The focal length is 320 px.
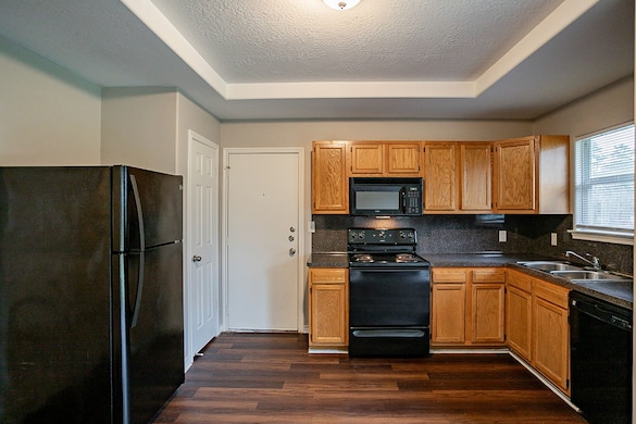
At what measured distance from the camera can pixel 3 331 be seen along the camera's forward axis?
1.90 meters

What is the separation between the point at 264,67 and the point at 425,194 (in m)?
1.94

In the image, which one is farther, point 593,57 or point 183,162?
point 183,162

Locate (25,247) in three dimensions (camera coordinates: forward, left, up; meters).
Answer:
(1.87, 1.64, -0.20)

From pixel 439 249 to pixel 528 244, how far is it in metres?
0.97

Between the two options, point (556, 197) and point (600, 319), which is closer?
point (600, 319)

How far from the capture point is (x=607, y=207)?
8.45 ft

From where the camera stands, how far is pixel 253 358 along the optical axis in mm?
3019

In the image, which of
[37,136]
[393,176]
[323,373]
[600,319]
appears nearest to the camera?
[600,319]

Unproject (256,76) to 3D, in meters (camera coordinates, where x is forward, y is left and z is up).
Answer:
(2.78, 0.53, 1.17)

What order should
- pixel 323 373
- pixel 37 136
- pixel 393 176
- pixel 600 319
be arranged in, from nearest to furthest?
pixel 600 319, pixel 37 136, pixel 323 373, pixel 393 176

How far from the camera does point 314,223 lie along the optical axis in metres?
3.59

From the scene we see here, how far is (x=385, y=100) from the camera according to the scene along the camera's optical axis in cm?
293

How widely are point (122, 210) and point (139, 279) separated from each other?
43 cm

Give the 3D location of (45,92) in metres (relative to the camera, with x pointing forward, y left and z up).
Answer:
(2.25, 1.86, 0.81)

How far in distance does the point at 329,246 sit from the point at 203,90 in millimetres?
1982

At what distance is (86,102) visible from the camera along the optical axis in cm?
261

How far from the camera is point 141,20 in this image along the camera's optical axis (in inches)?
68.8

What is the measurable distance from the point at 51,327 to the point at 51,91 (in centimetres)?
159

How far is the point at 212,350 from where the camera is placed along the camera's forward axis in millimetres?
3186

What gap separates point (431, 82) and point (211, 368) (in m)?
3.18

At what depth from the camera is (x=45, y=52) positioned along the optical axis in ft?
7.03
